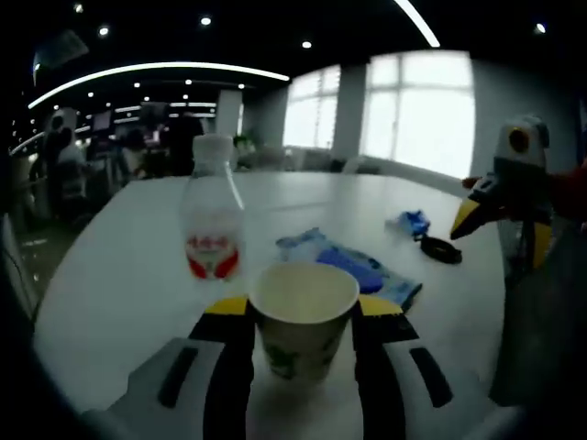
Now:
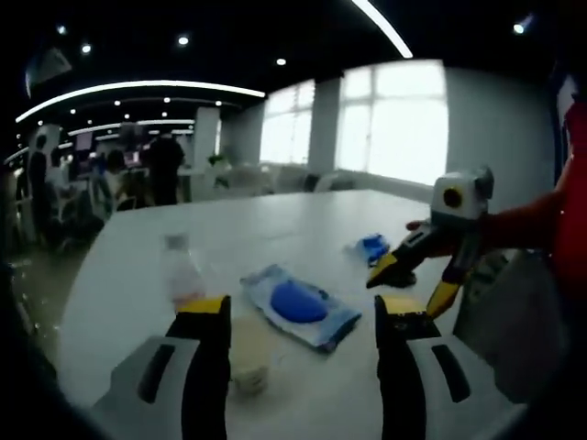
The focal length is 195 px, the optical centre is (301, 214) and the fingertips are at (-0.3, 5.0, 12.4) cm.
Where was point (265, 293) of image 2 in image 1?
[307, 258]
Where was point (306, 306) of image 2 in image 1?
[357, 275]
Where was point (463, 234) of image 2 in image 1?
[529, 185]
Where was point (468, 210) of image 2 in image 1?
[533, 156]
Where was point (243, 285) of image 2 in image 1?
[280, 247]
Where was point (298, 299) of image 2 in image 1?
[346, 267]
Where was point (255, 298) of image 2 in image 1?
[295, 261]
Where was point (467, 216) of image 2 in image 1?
[533, 163]
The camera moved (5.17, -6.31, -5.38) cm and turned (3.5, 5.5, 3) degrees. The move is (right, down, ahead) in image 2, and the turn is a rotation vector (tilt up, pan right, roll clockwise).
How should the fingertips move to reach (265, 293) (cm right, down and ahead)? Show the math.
Match in image 1: (307, 258)
Lens distortion: too large to triangulate
Depth: about 33.7 cm
Right of the camera: about -6.6 cm
Down from the camera: about 14.7 cm
From the fingertips = (right, down, depth) - fingertips = (-6.6, 14.7, 33.7) - (-0.3, 5.0, 12.4) = (-6.3, 9.7, 21.3) cm
Between the fingers? no
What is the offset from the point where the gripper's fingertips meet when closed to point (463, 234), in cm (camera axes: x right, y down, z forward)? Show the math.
Match in image 1: (529, 185)
Lens distortion: too large to triangulate
Depth: about 17.4 cm
Right of the camera: about 19.7 cm
Down from the camera: about 2.3 cm
From the fingertips = (right, down, depth) - fingertips = (19.7, 2.3, 17.4) - (-0.3, 5.0, 12.4) = (20.0, -2.7, 5.0) cm
Between the fingers? no
